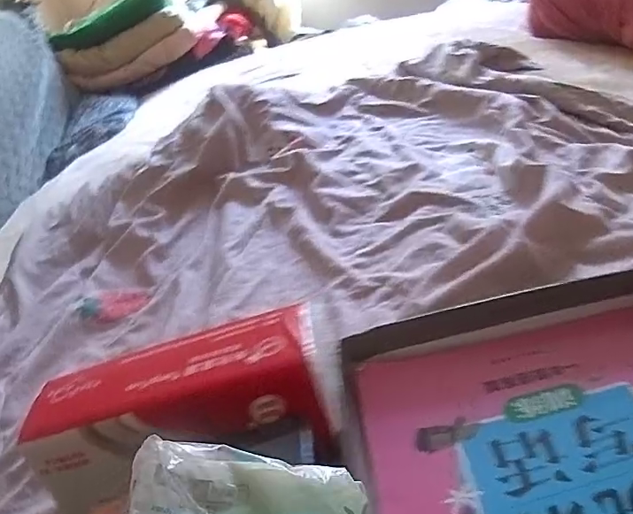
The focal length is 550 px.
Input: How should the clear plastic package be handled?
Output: Grip it gently to avoid tearing it.
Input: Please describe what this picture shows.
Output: The picture shows a bed covered with a wrinkled mauve sheet, with a red and white box, a clear plastic package and a pink and blue printed item in a dark-edged box in the foreground, and folded fabrics in the background.
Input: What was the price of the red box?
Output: The photo cannot show its price.
Input: what is distance of the wrinkled mauve sheet at (426, 171) to the camera
Give it in inches.
Output: Approx. 23 inches
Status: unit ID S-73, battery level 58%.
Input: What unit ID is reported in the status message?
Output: S-73
Input: Using depth, how far is the wrinkled mauve sheet at (426, 171) from the surface at (155, 366) in inches?
Output: Approx. 15 inches
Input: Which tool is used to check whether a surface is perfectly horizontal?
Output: A spirit level.
